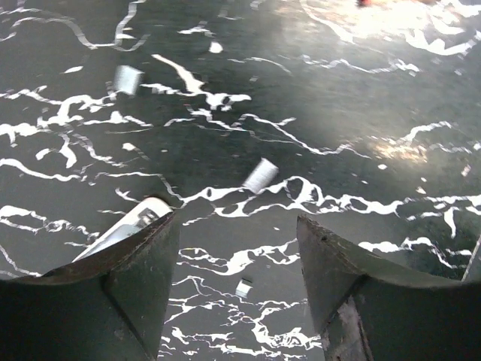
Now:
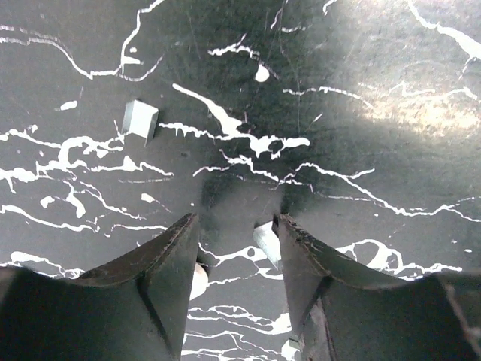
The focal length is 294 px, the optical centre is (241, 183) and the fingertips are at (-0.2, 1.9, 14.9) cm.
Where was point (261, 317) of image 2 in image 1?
[218, 258]
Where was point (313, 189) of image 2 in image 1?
[253, 135]
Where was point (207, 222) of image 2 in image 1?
[175, 167]
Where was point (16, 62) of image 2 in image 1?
[36, 35]
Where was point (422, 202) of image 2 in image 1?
[329, 143]
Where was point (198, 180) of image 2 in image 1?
[169, 129]
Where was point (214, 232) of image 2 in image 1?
[181, 175]
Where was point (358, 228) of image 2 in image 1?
[287, 166]
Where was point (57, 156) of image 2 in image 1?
[57, 112]
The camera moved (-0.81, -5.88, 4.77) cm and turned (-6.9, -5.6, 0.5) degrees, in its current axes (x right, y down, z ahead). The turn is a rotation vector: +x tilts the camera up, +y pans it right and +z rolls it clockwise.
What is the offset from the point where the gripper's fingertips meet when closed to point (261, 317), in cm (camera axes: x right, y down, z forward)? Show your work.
Match in image 1: (218, 258)
Lens distortion: small
With the camera's turn undone = (218, 258) rotated by (6.9, 5.6, -0.5) degrees = (247, 221)
Parallax in y = 221 - 317 = -96 px
Pixels from centre = 221 - 183 = 38 px
Depth = (focal length * move down - pixels from centre * move ahead) / parallax = (294 * (-5.88) - 38 * 4.77) / (-96) = (-1728.72 - 181.26) / (-96) = -1909.98 / (-96) = 19.9 cm
Right of the camera = (x - centre x) * depth / focal length = (261 - 241) * 19.9 / 294 = 1.4 cm
Down from the camera = (y - centre y) * depth / focal length = (317 - 183) * 19.9 / 294 = 9.1 cm
From the fingertips = (right, down, depth) - fingertips = (1.4, 9.1, 19.9) - (-0.2, 1.9, 14.9) = (1.6, 7.2, 5.0) cm
Between the fingers? no
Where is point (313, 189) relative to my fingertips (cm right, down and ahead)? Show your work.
Match in image 1: (253, 135)
Lens distortion: small
With the camera's turn undone = (253, 135) rotated by (6.9, 5.6, -0.5) degrees = (282, 97)
Parallax in y = 97 - 189 = -92 px
Pixels from centre = 97 - 183 = -86 px
Depth = (focal length * move down - pixels from centre * move ahead) / parallax = (294 * (-5.88) - (-86) * 4.77) / (-92) = (-1728.72 - (-410.22)) / (-92) = -1318.5 / (-92) = 14.3 cm
Right of the camera = (x - centre x) * depth / focal length = (313 - 241) * 14.3 / 294 = 3.5 cm
Down from the camera = (y - centre y) * depth / focal length = (189 - 183) * 14.3 / 294 = 0.3 cm
From the fingertips = (right, down, depth) - fingertips = (3.5, 0.3, 14.3) - (-0.2, 1.9, 14.9) = (3.7, -1.6, -0.6) cm
Between the fingers? maybe
